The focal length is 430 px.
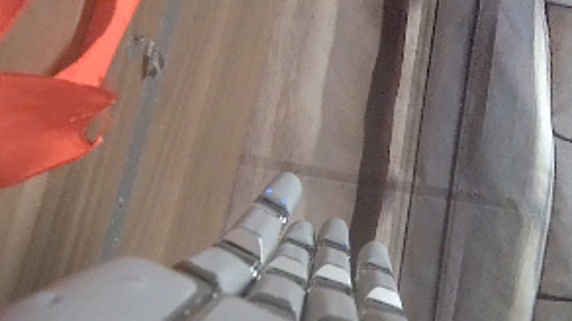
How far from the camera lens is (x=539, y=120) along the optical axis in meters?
0.49

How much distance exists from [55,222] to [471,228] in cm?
42.6

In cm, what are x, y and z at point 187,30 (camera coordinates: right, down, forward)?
(-6.4, -8.1, 33.4)

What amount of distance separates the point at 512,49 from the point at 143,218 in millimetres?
452

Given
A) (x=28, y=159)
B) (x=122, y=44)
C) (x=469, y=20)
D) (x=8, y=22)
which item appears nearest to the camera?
(x=8, y=22)

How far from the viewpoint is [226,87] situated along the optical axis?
0.44 meters

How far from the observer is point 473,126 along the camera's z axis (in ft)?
1.67

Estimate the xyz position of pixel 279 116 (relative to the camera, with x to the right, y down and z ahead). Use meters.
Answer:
(-0.004, -0.048, 0.561)

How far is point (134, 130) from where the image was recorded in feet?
0.94

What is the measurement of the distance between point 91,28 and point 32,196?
0.07m

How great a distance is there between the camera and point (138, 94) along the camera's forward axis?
0.933 feet

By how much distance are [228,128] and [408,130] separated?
8.44 inches

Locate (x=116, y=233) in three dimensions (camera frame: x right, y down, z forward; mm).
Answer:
(-100, 44, 289)

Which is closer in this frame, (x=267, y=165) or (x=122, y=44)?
(x=122, y=44)

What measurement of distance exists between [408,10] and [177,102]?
0.34 metres

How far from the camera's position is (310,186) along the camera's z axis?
0.54 m

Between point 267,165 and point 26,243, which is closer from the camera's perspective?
point 26,243

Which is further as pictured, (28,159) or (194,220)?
(194,220)

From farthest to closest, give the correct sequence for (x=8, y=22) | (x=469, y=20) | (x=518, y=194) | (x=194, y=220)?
(x=469, y=20) → (x=518, y=194) → (x=194, y=220) → (x=8, y=22)

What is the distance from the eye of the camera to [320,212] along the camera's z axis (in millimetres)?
532

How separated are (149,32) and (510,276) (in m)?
0.44

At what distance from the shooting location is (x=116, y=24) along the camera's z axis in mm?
231

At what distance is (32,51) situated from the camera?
0.646 ft
